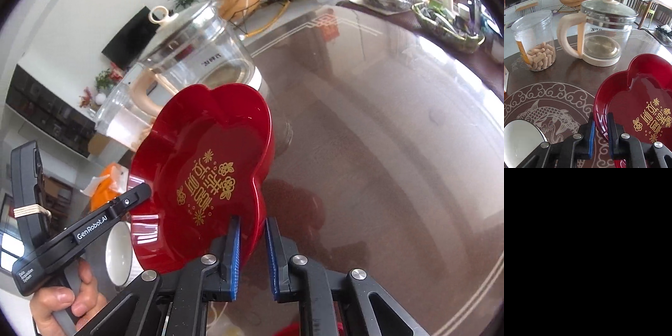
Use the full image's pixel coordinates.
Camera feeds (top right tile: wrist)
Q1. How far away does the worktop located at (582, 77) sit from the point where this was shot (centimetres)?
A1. Depth: 30.2 cm.

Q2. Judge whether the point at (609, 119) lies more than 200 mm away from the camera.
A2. No

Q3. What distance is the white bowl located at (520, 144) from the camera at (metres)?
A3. I'd say 0.164 m.

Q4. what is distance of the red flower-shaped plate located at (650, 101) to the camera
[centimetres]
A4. About 15.1 cm.

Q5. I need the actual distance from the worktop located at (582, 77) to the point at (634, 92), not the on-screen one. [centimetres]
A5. The distance is about 17.4 cm.

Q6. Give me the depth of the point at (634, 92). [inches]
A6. Somewhere near 6.1 in.

